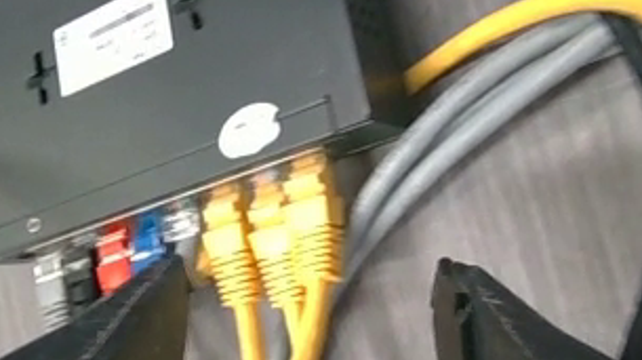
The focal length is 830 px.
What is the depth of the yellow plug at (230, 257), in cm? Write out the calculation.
True span: about 3.3 cm
Opposite edges: (217, 188), (240, 306)
Span in pixels = sqrt((240 - 217)^2 + (306 - 188)^2) = 120 px
Depth = focal length * true span / span in pixels = 830 * 3.3 / 120 = 22.8 cm
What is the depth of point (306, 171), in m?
0.213
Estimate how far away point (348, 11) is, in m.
0.200
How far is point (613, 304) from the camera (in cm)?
20.0
